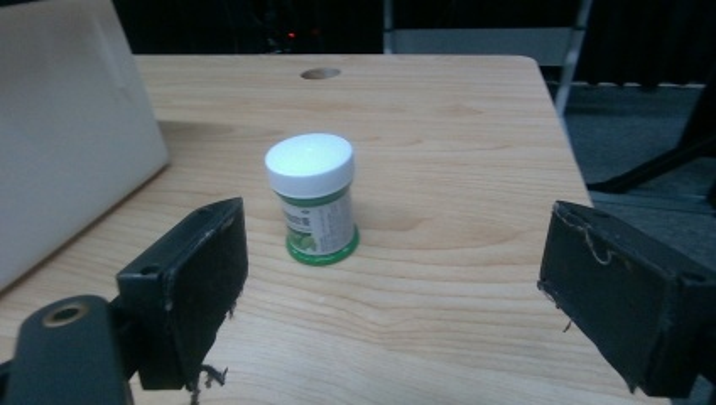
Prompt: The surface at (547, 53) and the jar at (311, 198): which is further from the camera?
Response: the surface at (547, 53)

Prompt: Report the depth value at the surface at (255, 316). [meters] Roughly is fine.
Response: 0.16 meters

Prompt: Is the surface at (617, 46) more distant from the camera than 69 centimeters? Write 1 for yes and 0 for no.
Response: 1

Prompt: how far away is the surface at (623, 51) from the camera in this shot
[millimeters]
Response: 1554 millimeters

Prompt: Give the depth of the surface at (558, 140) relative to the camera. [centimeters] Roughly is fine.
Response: 27 centimeters

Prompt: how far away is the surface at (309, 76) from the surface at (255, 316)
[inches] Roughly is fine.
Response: 13 inches

